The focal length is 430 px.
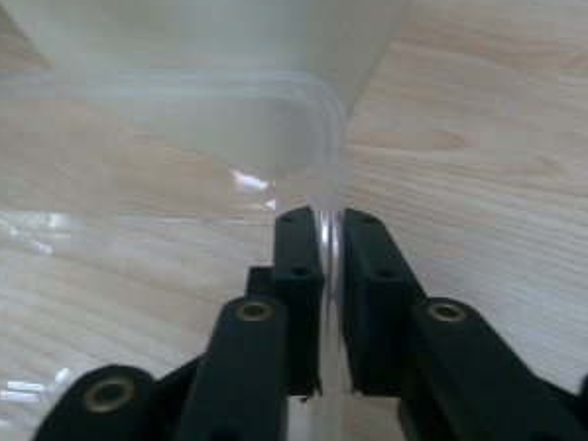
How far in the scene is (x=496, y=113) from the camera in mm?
187

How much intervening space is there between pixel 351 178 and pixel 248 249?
0.167 ft

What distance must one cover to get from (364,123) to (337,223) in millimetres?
102

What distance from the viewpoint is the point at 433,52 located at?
206mm

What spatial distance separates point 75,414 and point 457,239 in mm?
142

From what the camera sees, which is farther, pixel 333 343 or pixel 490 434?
pixel 333 343

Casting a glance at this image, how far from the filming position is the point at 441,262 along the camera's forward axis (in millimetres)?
157

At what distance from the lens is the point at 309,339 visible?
8.0 centimetres

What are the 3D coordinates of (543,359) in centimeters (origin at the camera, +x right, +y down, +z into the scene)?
(8.1, 4.5, 14.0)

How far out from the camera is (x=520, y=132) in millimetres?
181

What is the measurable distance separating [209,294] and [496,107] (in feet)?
0.476

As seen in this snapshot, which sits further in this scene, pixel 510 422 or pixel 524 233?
pixel 524 233

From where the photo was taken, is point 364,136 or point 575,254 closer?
point 575,254

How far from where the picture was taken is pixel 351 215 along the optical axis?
4.17 inches

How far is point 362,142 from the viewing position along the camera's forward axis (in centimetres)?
18.4

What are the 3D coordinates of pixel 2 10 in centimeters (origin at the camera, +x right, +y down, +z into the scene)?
(-17.2, -12.3, 24.6)

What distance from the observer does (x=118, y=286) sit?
16.1cm
